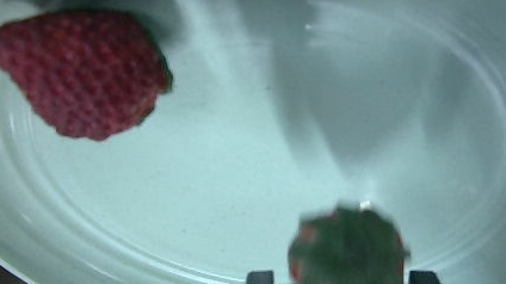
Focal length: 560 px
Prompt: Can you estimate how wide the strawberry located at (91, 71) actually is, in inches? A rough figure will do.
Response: That'd be about 1 inch.

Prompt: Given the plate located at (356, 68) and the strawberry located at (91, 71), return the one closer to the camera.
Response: The nearer one is the strawberry.

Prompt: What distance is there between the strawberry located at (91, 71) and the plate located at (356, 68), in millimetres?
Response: Looks like 63 millimetres.

